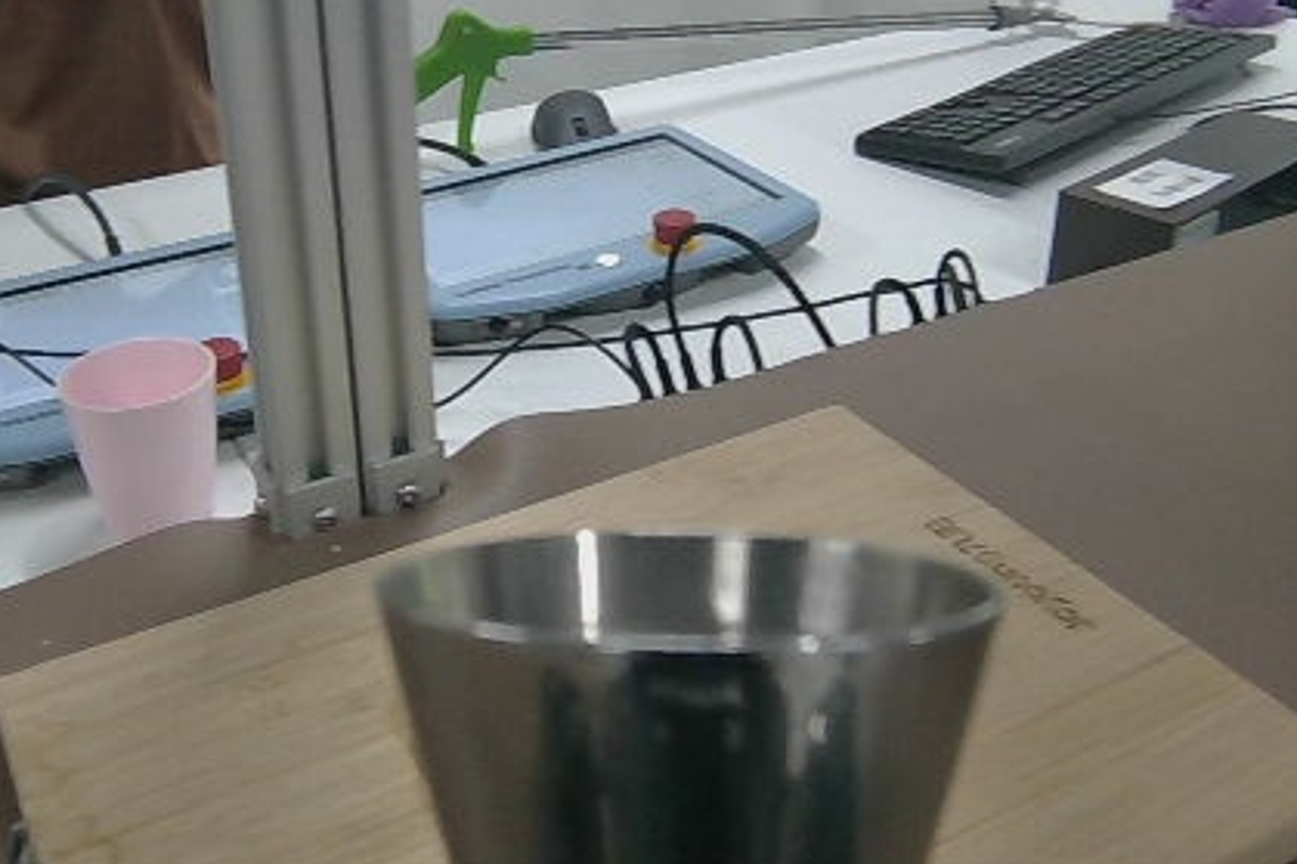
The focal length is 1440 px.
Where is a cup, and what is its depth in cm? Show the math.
Location: (685, 738)
Endpoints: (431, 794), (942, 794)
Apparent size = 942 - 431 = 511 px
Real size ~ 4.9 cm
Depth = focal length * real size / apparent size = 1440 * 4.9 / 511 = 13.8 cm
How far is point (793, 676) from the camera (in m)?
0.125
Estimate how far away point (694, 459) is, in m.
0.545
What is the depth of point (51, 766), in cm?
41.4
